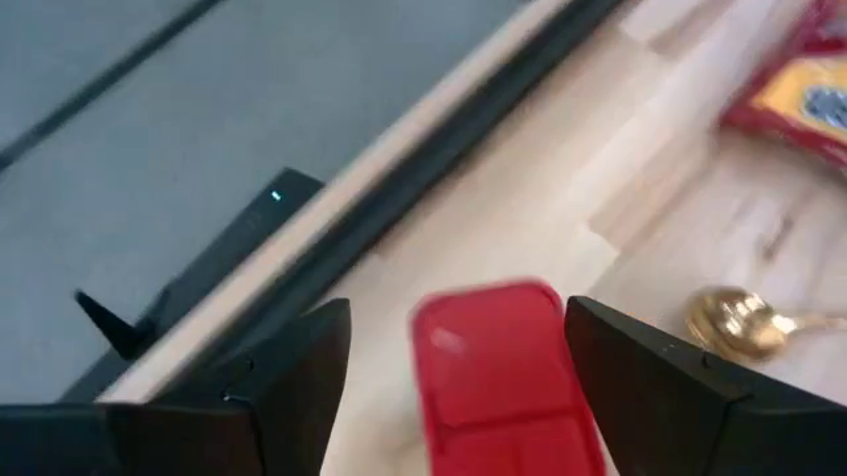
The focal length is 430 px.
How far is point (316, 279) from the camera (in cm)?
21.1
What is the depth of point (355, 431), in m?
0.197
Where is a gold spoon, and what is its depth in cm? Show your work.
Location: (741, 321)
Edges: (754, 360), (770, 304)
Size in the image = sqrt((770 - 754)^2 + (360 - 304)^2) = 58 px
Actual size ≈ 2.6 cm
Depth = focal length * actual size / size in the image = 430 * 2.6 / 58 = 19.3 cm
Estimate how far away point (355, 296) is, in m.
0.219
